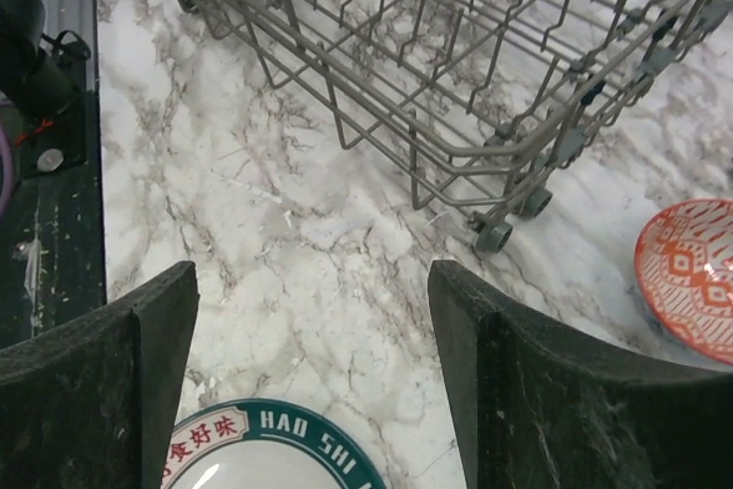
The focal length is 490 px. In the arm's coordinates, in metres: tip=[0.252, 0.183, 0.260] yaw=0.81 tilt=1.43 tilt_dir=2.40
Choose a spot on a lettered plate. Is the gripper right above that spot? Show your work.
Lettered plate: at (247, 452)
Spot straight below the gripper: (368, 406)
Offset right in the image ≈ -0.086 m
Offset up in the image ≈ -0.029 m
Image right, in the arm's axes = (cos(yaw), sin(yaw)) = (cos(0.81), sin(0.81)) = (0.689, 0.724)
Image up, in the arm's axes = (-sin(yaw), cos(yaw)) = (-0.724, 0.689)
Move = offset right × image right + offset up × image up = -0.086 × (0.689, 0.724) + (-0.029) × (-0.724, 0.689) = (-0.038, -0.082) m
New position = tip + move = (0.252, 0.183) + (-0.038, -0.082) = (0.214, 0.101) m
Distance to move = √((-0.038)² + (-0.082)²) = 0.090 m
Lined up (within 0.02 m)? 0.090 ≥ 0.02, so no
